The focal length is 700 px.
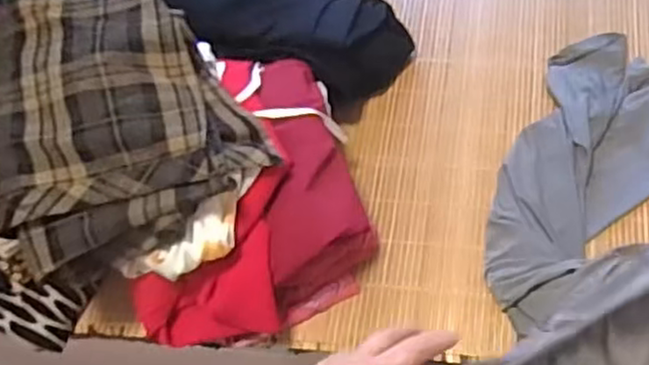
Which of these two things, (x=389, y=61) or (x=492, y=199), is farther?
(x=389, y=61)

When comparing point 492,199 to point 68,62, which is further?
point 492,199

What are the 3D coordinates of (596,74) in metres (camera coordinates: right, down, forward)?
(0.319, -0.127, 0.781)

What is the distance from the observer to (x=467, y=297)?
716mm

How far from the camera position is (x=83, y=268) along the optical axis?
68.5cm

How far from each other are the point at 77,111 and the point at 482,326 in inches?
16.77

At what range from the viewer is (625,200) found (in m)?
0.723

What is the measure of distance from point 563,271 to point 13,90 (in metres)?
0.541

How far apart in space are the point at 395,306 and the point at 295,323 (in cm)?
10.2

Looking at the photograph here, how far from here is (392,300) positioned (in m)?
0.728

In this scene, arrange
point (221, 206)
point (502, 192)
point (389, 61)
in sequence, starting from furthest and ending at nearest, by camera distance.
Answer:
1. point (389, 61)
2. point (502, 192)
3. point (221, 206)

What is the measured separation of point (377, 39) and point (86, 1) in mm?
301

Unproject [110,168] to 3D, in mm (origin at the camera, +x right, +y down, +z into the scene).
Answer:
(-178, -12, 649)

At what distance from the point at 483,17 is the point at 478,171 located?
0.221m

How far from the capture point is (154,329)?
0.710m

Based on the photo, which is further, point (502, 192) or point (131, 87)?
point (502, 192)

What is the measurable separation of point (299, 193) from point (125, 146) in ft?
0.509

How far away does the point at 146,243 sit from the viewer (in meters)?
0.654

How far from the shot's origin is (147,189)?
639mm

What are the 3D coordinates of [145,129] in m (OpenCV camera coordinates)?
(-0.149, -0.046, 0.641)

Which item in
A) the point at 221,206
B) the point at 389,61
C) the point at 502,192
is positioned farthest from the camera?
the point at 389,61

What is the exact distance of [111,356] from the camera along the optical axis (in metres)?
1.362

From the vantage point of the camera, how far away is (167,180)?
63.7 cm
